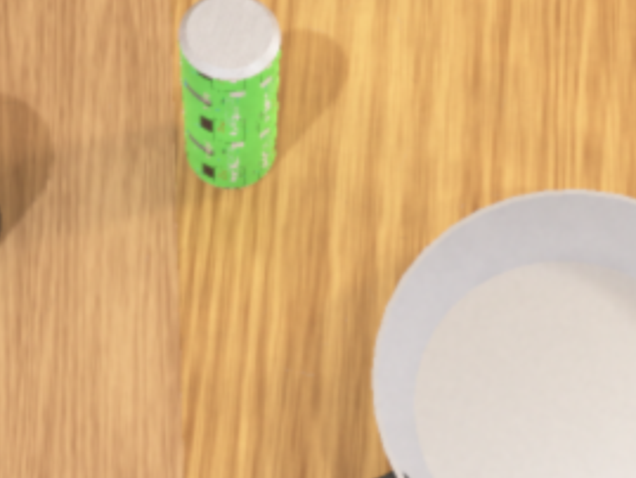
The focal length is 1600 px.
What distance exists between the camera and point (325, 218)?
953mm

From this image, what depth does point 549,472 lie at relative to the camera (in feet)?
2.918

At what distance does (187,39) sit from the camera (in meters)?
0.844

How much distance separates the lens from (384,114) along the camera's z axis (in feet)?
3.230

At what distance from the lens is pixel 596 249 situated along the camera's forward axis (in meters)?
0.939

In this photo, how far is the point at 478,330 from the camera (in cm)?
92.4

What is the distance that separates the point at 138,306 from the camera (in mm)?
921
